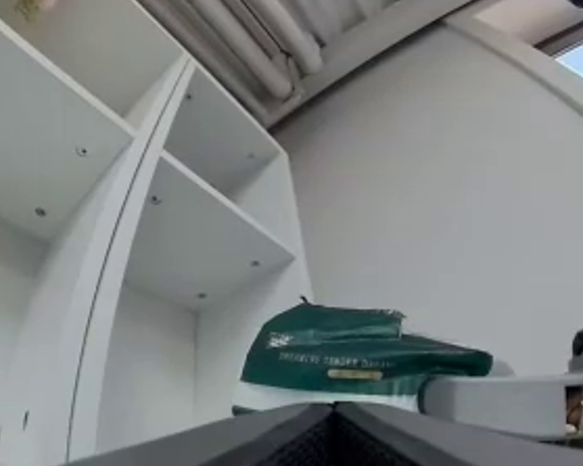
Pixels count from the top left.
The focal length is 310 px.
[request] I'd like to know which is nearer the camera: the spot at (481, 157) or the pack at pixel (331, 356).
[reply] The pack at pixel (331, 356)
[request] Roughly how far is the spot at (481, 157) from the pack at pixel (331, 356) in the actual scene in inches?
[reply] 34.3 in
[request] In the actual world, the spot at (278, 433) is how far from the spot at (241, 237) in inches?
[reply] 15.6 in
